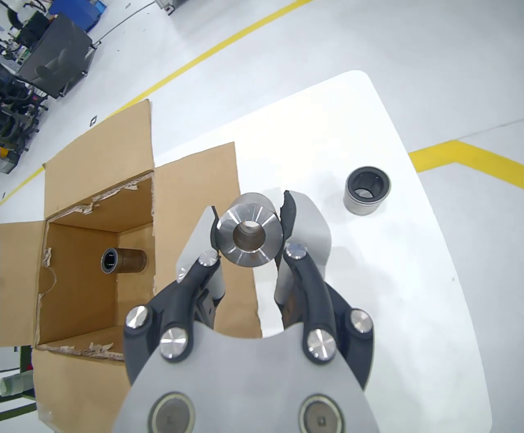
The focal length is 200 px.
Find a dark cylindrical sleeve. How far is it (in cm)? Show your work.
Location: (122, 260)
Edges: (124, 248), (124, 273)
Apparent span = 273 − 248 = 25 px
Real span ≈ 4.9 cm
Distance from the camera = focal length × real span / apparent span = 200 × 4.9 / 25 = 39.2 cm
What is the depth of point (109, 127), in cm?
30.5
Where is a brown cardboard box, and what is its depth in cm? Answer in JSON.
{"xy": [98, 163], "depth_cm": 30.7}
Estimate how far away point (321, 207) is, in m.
0.326
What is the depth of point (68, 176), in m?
0.337
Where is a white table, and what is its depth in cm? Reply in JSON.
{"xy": [410, 286], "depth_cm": 25.1}
